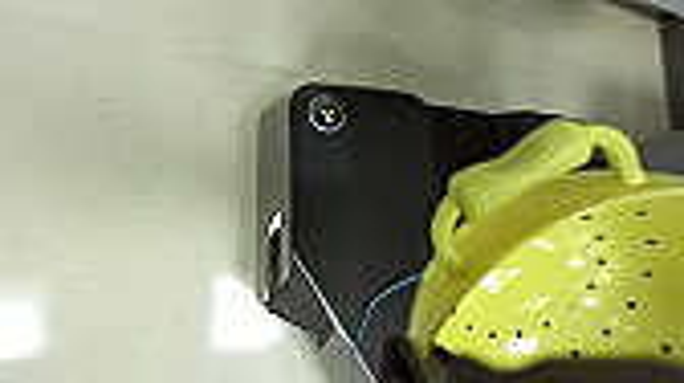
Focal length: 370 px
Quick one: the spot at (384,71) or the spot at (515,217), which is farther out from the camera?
The spot at (384,71)

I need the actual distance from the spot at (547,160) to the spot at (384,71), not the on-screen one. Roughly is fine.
85 cm

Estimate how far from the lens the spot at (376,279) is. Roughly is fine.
47 cm

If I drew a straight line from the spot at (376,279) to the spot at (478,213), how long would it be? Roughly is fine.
35 cm

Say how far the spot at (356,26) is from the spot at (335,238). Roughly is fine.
65 cm

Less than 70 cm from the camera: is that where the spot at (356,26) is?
No

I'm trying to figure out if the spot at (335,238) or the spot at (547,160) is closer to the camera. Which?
The spot at (547,160)

